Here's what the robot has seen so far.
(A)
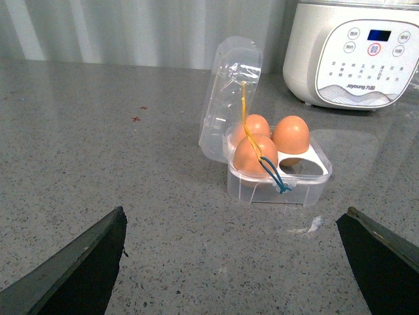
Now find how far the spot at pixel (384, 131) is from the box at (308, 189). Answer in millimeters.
Roughly 271 mm.
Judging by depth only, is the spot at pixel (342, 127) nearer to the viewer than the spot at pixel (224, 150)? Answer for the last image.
No.
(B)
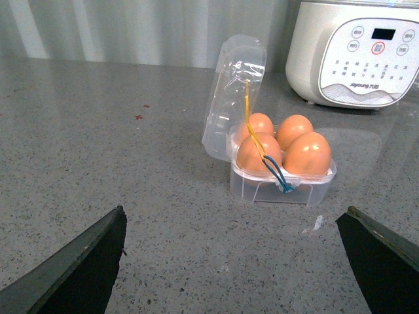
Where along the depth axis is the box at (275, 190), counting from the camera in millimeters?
Roughly 242 mm.
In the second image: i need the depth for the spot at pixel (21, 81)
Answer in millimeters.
Roughly 535 mm.
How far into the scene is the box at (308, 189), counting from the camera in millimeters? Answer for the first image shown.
Roughly 239 mm.
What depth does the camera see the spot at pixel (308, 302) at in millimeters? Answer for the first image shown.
Roughly 172 mm.
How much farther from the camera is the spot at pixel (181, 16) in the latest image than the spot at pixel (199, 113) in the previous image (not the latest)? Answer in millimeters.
206 mm.
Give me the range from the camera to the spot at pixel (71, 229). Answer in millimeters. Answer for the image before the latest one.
Roughly 215 mm.
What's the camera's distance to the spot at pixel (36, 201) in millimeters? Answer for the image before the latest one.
Roughly 242 mm.
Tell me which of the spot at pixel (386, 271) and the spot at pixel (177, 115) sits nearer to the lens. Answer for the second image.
The spot at pixel (386, 271).
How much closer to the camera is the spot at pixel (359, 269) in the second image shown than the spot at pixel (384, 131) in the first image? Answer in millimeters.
326 mm.
